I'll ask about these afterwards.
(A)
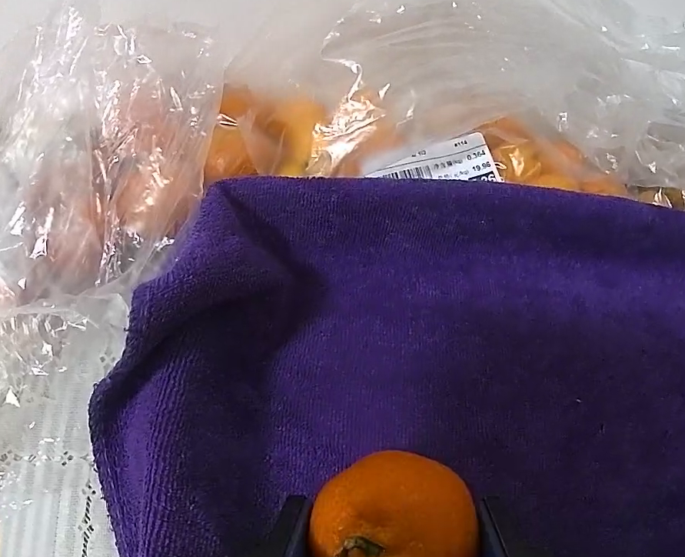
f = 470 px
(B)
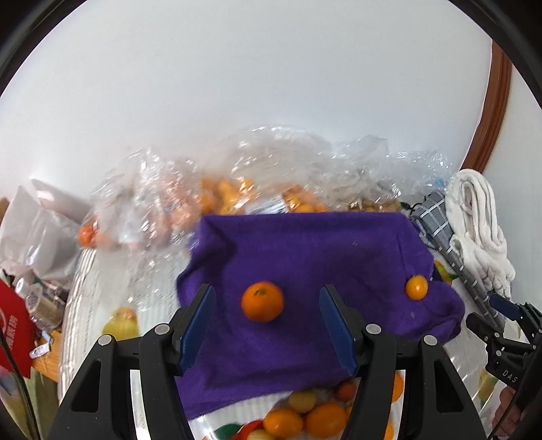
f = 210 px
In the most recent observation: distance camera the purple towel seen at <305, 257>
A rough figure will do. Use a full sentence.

The purple towel seen at <305, 257> is at a depth of 272 mm.

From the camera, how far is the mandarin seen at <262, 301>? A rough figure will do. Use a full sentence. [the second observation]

The camera sees the mandarin seen at <262, 301> at a depth of 192 mm.

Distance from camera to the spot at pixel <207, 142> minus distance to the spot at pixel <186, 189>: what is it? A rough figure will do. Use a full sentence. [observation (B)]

The depth gap between the spot at pixel <186, 189> and the farther spot at pixel <207, 142> is 42 mm.

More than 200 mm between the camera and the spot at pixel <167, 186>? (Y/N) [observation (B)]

Y

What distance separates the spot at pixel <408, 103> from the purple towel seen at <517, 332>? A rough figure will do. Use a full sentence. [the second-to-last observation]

Measured in 3D, the distance from the spot at pixel <408, 103> to the purple towel seen at <517, 332> is 106 mm.

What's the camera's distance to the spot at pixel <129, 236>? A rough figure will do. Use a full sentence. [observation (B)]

Relative to the camera, the spot at pixel <129, 236> sits at a depth of 234 mm.

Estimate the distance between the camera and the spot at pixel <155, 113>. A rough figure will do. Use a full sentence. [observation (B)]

The z-distance from the camera to the spot at pixel <155, 113> is 249 mm.

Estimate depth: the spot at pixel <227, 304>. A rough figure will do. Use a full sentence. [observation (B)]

The spot at pixel <227, 304> has a depth from the camera of 217 mm.

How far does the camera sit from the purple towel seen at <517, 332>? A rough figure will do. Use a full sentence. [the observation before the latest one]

The distance from the camera to the purple towel seen at <517, 332> comes out to 168 mm.

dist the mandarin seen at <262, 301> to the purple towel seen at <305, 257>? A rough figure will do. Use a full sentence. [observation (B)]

The distance separating the mandarin seen at <262, 301> and the purple towel seen at <305, 257> is roughly 102 mm.

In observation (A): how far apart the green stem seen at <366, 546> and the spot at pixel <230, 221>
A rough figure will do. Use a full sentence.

Going straight from the green stem seen at <366, 546> to the spot at pixel <230, 221> covers 107 mm.

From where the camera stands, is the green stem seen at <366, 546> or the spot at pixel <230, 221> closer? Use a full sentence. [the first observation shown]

Of the green stem seen at <366, 546> and the spot at pixel <230, 221>, nearest the camera position is the green stem seen at <366, 546>.

